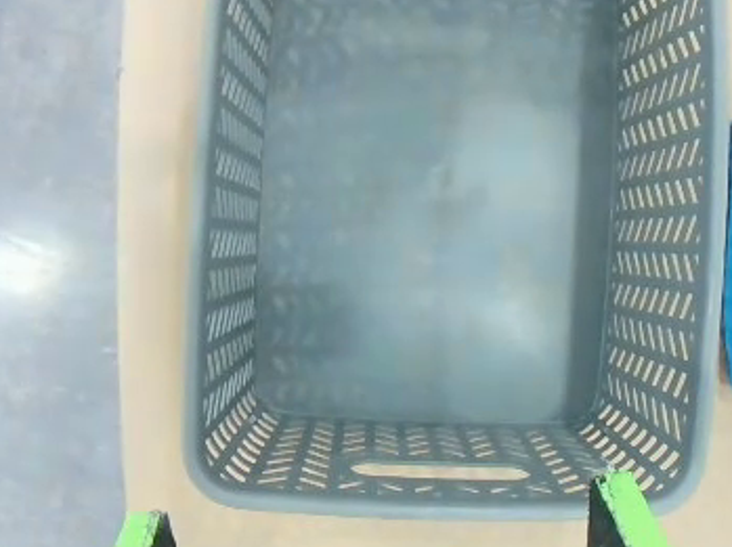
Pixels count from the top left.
Pick the farther one: the point at <87, 248> or the empty grey basket at <200, 193>.
The point at <87, 248>.
Give me the depth of the point at <672, 384>.
32.5 centimetres.
how far past the point at <659, 137> is the point at <548, 38>, depth-wise
6.1 centimetres.
Please report how much more distance separates the camera from the point at <600, 229> than from the point at <619, 533>.
30.5 centimetres.
What's the z-distance of the point at <261, 533> from the camera?
43.3 centimetres.
